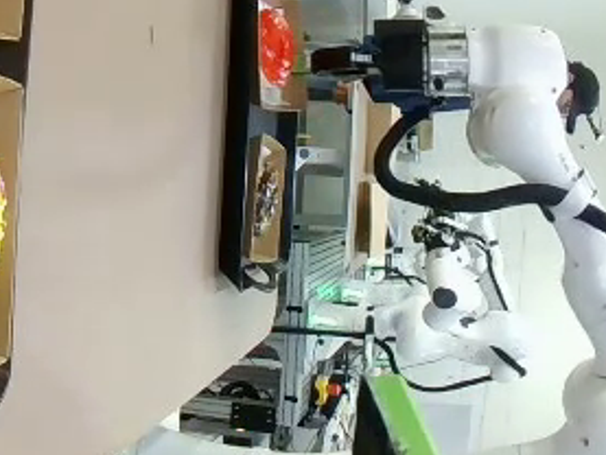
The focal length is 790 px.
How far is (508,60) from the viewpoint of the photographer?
2.985 ft

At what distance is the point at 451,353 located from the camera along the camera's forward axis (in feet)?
8.141

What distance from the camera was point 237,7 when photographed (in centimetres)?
86.8

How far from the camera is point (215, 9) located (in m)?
0.805

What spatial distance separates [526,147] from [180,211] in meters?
0.417

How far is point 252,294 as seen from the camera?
3.412ft

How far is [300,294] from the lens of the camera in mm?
2822

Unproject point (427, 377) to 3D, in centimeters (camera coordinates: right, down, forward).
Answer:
(41.6, 49.2, 256.4)

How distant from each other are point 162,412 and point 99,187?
26.9 cm

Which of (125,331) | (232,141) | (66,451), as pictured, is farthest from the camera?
(232,141)

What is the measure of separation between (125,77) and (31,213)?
16.6 cm

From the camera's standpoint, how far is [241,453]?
1.081 metres

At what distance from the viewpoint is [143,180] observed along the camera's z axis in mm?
638

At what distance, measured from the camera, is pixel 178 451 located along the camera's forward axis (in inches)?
42.34

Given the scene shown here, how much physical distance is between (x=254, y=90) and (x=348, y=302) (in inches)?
81.60

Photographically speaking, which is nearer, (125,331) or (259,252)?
(125,331)

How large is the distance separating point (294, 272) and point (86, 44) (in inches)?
94.65

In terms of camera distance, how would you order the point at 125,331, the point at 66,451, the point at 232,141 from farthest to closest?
the point at 232,141 > the point at 125,331 > the point at 66,451

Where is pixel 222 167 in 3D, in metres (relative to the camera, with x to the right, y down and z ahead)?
(-0.089, -0.066, 0.868)

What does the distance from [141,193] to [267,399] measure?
7.142ft

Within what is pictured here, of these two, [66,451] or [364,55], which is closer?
[66,451]

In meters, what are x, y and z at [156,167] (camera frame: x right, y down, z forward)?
(-0.125, -0.051, 0.666)
